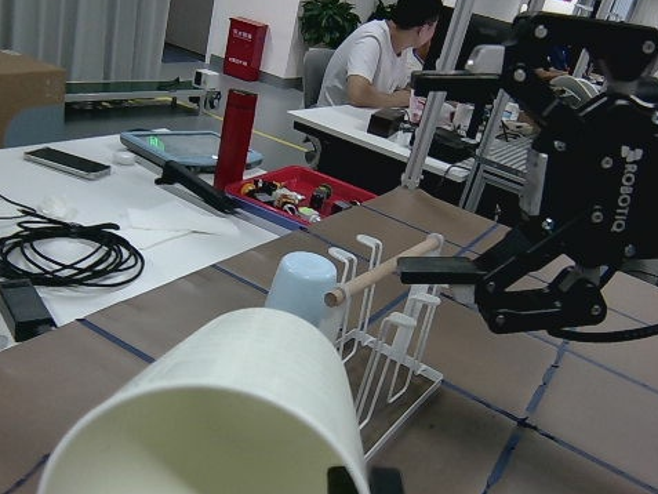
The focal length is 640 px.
further back: the point at (144, 232) or the point at (621, 62): The point at (144, 232)
the point at (109, 322) depth beyond the point at (142, 473): 22.1 inches
measured depth of the point at (614, 148): 11.5 inches
camera-to-point at (203, 485) distance: 7.5 inches
real distance the point at (621, 62) to the point at (144, 232): 38.6 inches
